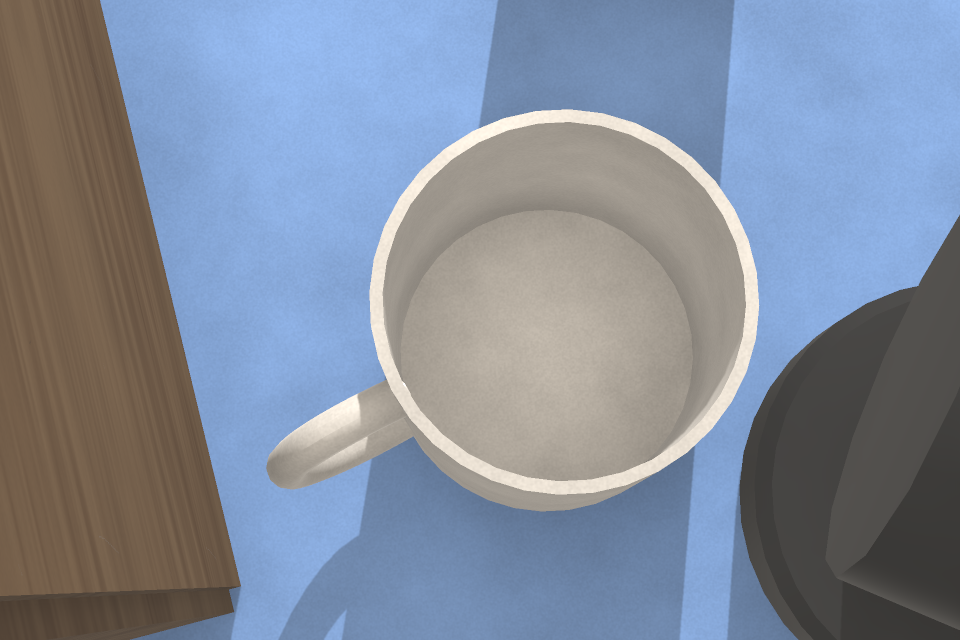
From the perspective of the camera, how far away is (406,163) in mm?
517

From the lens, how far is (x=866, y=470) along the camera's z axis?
36.5cm

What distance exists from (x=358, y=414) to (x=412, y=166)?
12.1cm

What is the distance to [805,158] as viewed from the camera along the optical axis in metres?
0.52

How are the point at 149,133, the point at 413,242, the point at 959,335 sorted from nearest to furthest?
the point at 959,335 < the point at 413,242 < the point at 149,133

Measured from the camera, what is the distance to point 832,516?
0.38m

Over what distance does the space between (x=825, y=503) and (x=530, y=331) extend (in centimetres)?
9.6

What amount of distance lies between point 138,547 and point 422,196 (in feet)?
0.36

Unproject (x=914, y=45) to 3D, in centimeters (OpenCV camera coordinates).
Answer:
(12.7, -8.0, 52.3)

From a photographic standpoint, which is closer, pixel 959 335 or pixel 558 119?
pixel 959 335

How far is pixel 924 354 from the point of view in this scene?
0.35 meters

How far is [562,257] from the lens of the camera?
50.9cm

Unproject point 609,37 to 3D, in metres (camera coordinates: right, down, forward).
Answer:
(0.038, -0.082, 0.523)

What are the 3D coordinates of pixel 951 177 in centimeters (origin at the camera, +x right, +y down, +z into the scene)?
(13.6, -4.1, 51.7)

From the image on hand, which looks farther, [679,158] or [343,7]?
[343,7]

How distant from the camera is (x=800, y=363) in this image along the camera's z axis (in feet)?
1.57

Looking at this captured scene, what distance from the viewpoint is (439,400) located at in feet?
1.65

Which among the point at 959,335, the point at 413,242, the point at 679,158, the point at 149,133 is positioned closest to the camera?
the point at 959,335

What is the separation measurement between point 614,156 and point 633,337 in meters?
0.08

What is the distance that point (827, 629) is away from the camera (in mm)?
464

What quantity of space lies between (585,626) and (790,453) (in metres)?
0.08

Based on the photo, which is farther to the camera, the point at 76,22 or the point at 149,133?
the point at 149,133

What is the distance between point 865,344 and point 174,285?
194 millimetres
